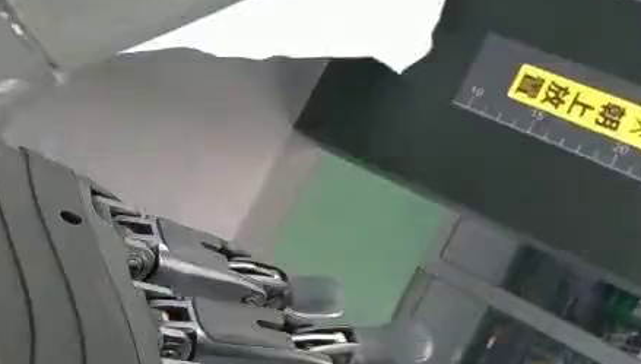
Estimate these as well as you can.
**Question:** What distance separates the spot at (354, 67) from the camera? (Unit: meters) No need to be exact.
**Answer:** About 0.40 meters

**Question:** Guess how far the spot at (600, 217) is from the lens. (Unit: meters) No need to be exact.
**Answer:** About 0.31 meters

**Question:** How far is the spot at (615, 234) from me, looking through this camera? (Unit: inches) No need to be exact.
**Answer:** About 12 inches

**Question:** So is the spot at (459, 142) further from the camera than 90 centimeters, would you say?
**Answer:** Nope

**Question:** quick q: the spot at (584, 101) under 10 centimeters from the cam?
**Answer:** Nope

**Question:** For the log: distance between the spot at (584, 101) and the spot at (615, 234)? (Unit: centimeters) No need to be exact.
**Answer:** About 7 centimeters

